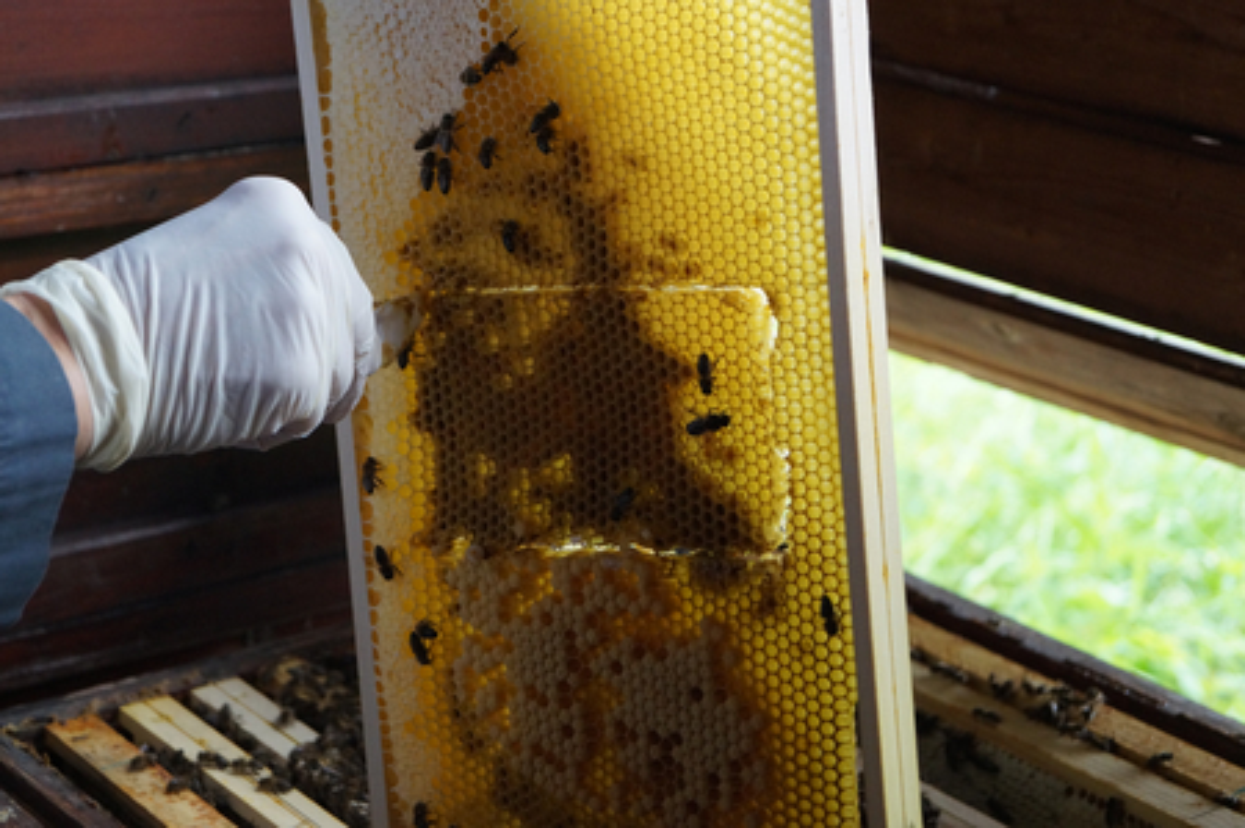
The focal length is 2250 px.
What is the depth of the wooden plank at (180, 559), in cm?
107.3
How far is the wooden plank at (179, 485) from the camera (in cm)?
107.8
